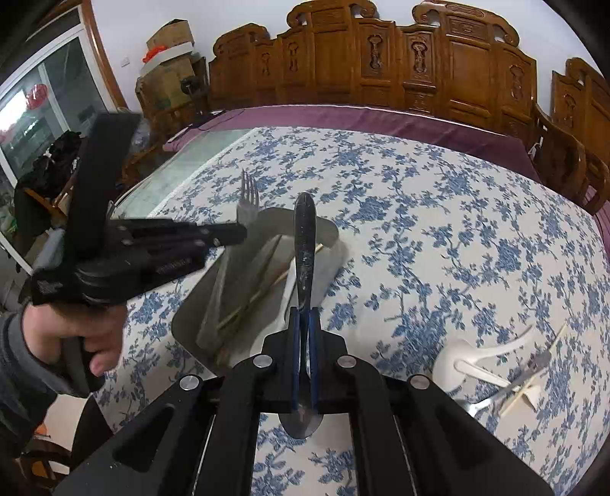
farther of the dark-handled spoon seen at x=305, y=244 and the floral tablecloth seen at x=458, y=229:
the floral tablecloth
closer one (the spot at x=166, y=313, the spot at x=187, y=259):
the spot at x=187, y=259
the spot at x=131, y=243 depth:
11.4 centimeters
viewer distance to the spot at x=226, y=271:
29.3 centimeters
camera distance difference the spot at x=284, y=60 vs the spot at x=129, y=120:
95.3 centimeters
